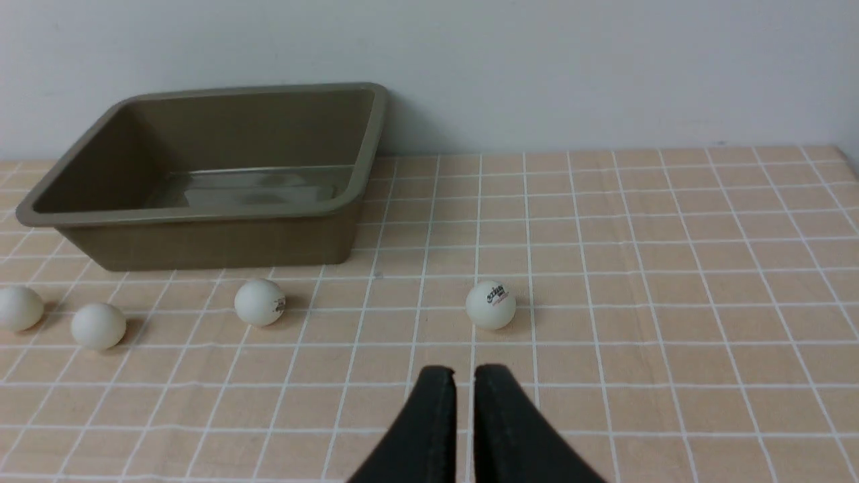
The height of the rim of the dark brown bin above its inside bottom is 8.8 centimeters.
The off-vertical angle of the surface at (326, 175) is 90°.
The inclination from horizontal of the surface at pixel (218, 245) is 74°.
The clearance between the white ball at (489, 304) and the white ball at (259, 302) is 15.3 centimeters.
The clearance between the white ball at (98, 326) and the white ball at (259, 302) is 9.7 centimeters.
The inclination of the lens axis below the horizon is 40°.
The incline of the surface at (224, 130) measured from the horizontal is 85°.
